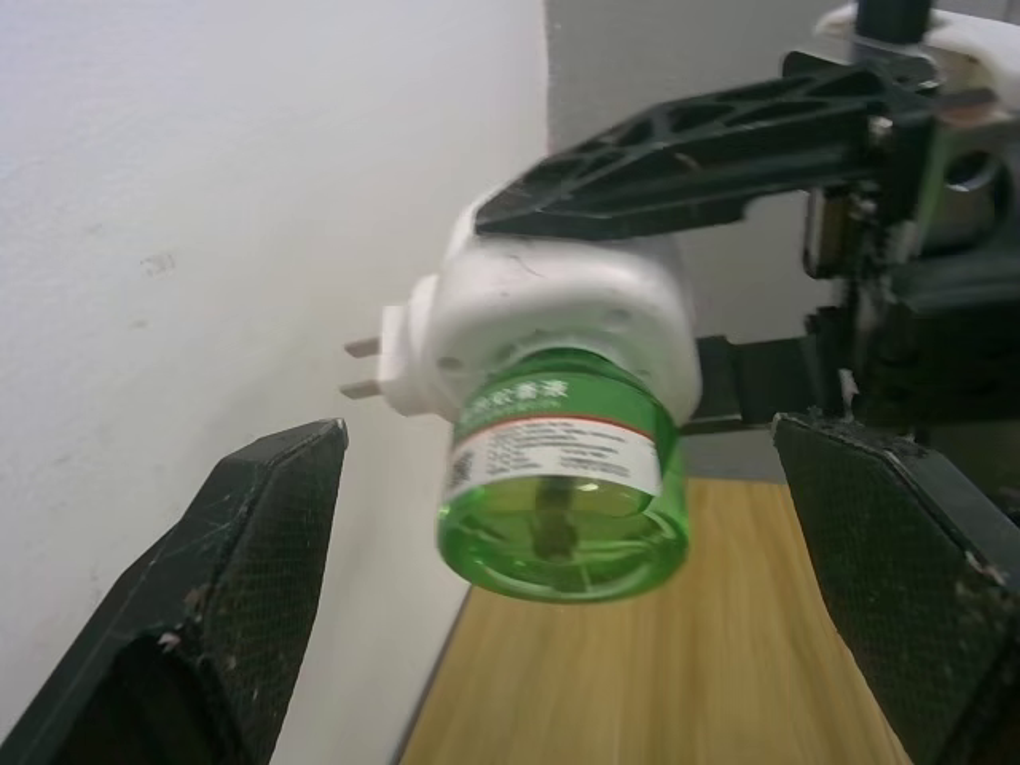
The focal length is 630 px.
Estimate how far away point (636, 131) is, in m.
0.115
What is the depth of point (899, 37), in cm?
13.2
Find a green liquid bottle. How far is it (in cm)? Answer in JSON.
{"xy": [553, 478], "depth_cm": 9.6}
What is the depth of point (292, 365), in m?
0.220
